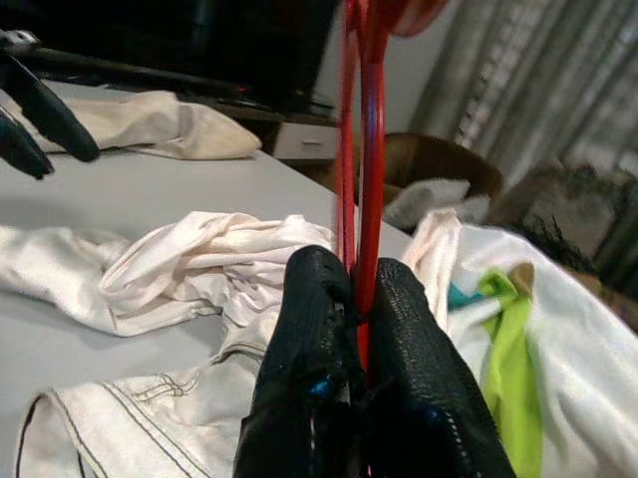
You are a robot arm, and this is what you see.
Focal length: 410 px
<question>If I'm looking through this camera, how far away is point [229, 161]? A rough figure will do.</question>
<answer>84 centimetres.</answer>
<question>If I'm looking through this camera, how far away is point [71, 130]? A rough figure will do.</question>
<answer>30 centimetres.</answer>
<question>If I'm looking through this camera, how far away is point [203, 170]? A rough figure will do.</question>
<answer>75 centimetres.</answer>
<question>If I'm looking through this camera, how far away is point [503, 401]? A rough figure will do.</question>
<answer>24 centimetres.</answer>
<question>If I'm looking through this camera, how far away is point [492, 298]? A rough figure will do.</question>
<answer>29 centimetres.</answer>
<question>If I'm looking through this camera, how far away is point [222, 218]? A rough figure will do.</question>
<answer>42 centimetres.</answer>
